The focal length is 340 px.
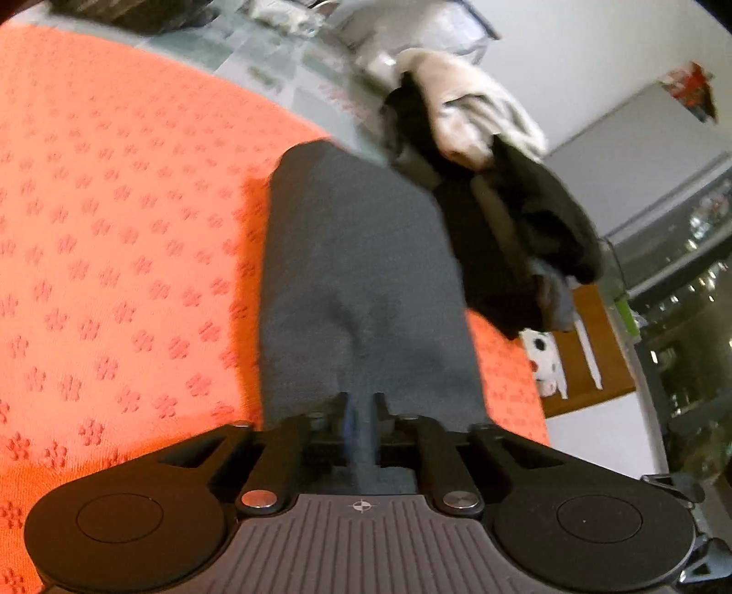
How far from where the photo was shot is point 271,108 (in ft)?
1.00

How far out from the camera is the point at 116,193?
15.2 cm

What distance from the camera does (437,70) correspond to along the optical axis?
1.222ft

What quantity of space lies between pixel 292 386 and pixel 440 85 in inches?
16.61

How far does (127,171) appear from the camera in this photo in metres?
0.16

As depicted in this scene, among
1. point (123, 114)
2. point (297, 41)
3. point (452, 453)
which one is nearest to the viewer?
point (452, 453)

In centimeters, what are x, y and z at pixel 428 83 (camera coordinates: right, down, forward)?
(9.2, -32.1, 38.0)

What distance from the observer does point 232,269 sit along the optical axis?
18.8 cm

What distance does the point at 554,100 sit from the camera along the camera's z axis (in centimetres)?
97.3

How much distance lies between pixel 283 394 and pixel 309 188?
120 mm

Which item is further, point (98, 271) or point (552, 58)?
point (552, 58)

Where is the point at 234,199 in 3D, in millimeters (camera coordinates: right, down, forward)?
(-87, -82, 213)

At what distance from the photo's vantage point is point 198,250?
0.582 ft

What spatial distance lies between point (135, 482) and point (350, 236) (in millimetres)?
159

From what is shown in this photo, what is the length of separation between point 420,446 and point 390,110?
572 millimetres

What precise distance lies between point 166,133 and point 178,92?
2.75 inches

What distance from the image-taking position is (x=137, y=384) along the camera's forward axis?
0.409ft

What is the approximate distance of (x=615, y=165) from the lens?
3.174 ft

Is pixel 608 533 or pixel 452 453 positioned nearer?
pixel 608 533

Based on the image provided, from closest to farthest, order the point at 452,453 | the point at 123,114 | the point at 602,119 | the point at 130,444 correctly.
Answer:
the point at 452,453, the point at 130,444, the point at 123,114, the point at 602,119

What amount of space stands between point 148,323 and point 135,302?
0.01m

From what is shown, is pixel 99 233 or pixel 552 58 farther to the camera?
pixel 552 58

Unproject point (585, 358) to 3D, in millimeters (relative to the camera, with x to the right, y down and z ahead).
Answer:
(679, 119, 875)
